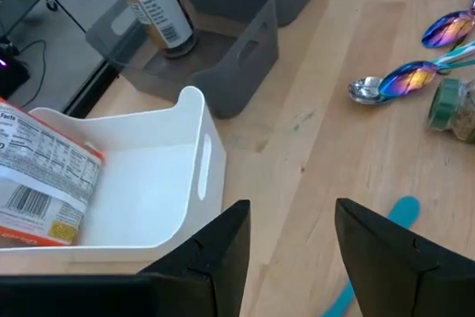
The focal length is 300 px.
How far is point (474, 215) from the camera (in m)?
0.228
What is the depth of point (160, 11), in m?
0.341
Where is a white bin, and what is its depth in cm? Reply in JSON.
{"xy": [141, 186], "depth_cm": 30.4}
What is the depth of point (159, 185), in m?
0.301
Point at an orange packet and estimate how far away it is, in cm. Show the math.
Position in the image: (22, 172)
Edge pixels: (8, 236), (37, 120)
Size in the image = √((37 − 8)² + (236 − 120)²) = 120 px
Physical size ≈ 9.7 cm
Distance = focal length × physical size / size in the image = 300 × 9.7 / 120 = 24.2 cm
